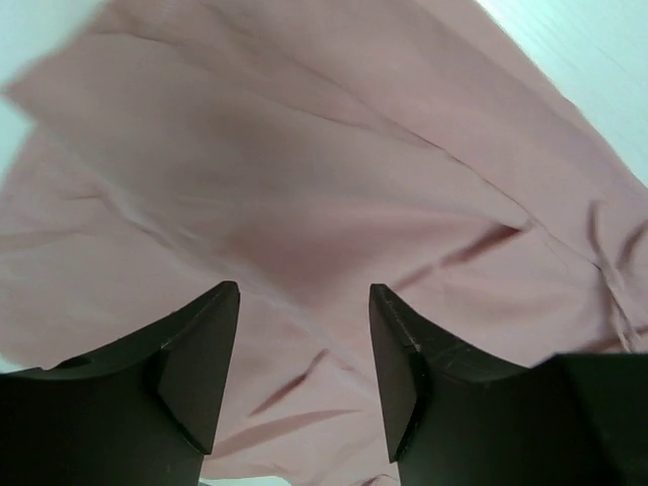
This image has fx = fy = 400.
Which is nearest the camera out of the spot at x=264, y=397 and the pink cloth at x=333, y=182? the pink cloth at x=333, y=182
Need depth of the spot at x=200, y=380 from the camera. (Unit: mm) about 106 mm
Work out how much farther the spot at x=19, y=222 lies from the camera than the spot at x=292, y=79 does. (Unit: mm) about 44 mm
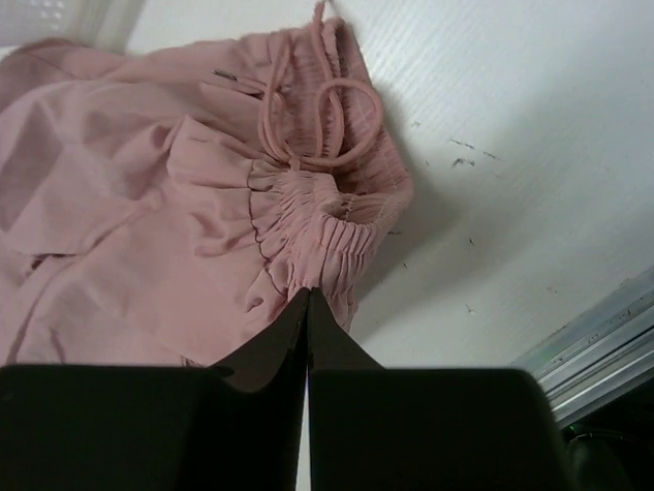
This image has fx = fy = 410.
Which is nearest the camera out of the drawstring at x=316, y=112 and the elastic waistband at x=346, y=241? the elastic waistband
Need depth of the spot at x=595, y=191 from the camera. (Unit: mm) about 243 mm
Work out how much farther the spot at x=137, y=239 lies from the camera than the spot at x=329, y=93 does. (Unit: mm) about 84 mm
